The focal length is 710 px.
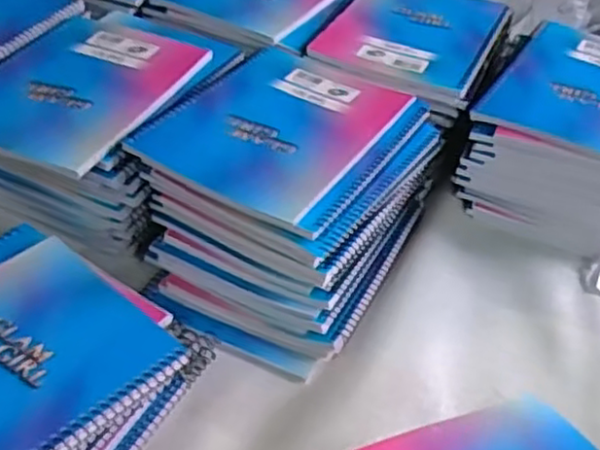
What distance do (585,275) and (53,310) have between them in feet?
1.428

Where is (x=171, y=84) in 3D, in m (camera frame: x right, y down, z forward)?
(-0.107, -0.118, 0.593)

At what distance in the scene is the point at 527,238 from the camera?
660mm

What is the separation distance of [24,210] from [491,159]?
40.4cm

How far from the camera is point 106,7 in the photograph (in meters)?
0.701

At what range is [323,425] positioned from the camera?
48.8 centimetres

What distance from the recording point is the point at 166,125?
538 millimetres

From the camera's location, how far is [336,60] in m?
0.641

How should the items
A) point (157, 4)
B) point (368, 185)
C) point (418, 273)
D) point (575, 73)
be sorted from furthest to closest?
point (157, 4), point (575, 73), point (418, 273), point (368, 185)

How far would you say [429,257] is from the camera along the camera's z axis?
0.603m

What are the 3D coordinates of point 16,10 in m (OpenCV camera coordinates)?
(-0.270, -0.205, 0.675)

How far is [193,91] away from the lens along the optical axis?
0.579m

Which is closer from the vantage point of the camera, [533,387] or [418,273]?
[533,387]

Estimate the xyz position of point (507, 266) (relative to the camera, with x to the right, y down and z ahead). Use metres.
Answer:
(0.179, 0.036, 0.615)

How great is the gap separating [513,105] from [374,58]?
13.2cm

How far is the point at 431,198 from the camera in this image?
2.170ft

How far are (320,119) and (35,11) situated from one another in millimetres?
317

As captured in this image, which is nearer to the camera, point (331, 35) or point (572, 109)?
point (572, 109)

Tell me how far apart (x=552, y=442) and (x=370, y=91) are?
12.78 inches

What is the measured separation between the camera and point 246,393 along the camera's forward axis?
1.643ft

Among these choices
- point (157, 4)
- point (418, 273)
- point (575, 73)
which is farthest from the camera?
point (157, 4)

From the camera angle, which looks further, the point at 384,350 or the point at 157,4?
the point at 157,4

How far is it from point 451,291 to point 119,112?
0.987ft
